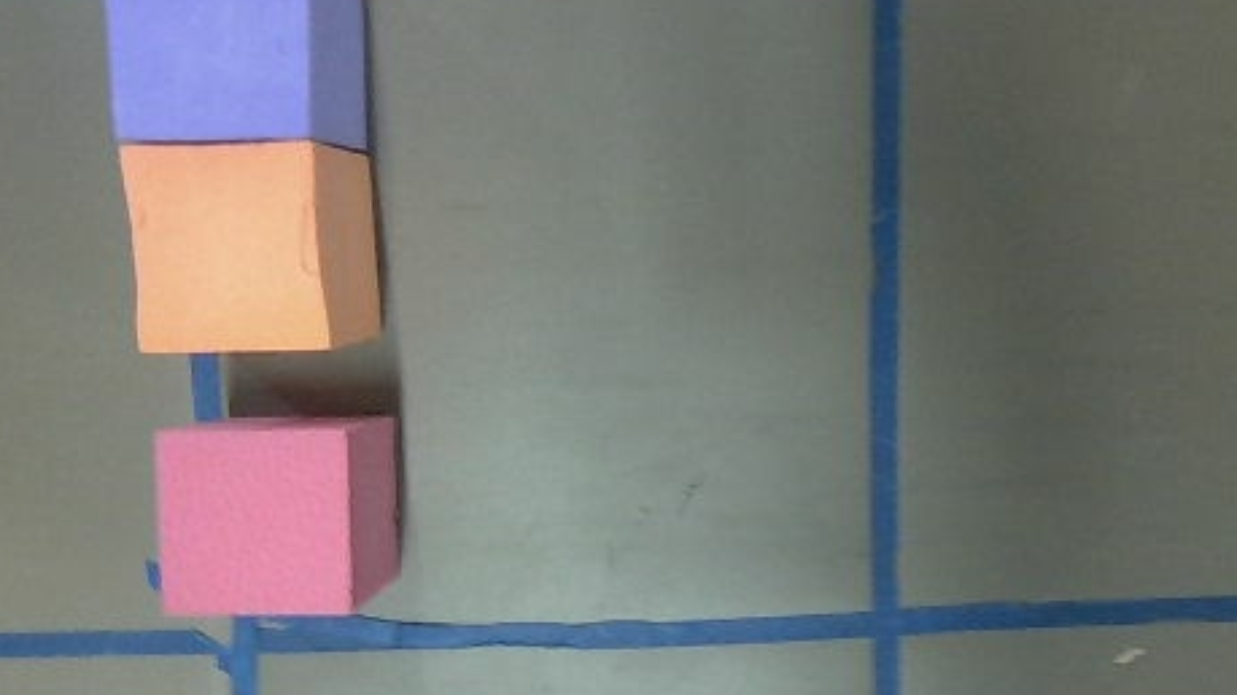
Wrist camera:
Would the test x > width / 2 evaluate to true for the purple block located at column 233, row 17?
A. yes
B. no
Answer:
B.
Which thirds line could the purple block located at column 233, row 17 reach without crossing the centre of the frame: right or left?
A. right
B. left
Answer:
B.
